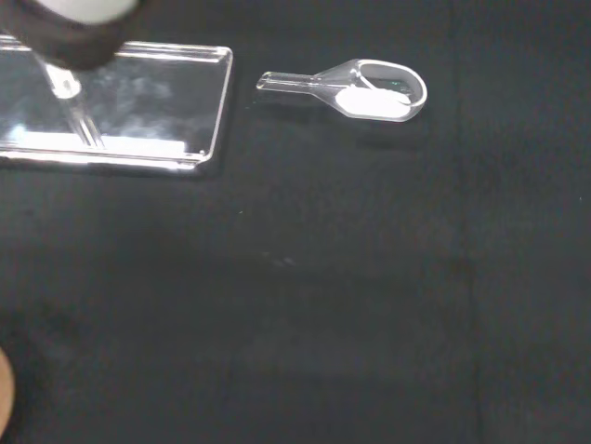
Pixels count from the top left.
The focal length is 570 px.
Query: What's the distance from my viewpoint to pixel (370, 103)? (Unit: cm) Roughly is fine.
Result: Around 37 centimeters.
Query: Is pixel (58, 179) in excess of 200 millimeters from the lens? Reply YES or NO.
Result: YES.
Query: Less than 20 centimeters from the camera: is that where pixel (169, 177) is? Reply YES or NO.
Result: NO.
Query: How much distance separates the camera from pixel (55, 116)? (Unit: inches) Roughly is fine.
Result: 15 inches from the camera.
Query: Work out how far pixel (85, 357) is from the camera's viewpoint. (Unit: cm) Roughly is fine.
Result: The camera is 29 centimeters from pixel (85, 357).
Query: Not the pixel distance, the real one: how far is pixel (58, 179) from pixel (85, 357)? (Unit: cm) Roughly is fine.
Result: I get 12 centimeters.
